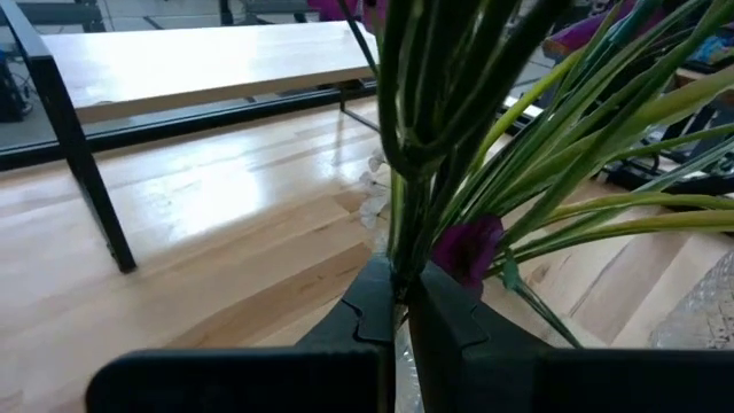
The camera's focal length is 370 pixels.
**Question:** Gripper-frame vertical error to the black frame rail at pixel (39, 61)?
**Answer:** 6.3 cm up.

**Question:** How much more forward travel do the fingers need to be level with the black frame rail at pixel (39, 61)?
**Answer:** About 13.3 cm.

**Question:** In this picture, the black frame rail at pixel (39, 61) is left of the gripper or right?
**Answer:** Left.

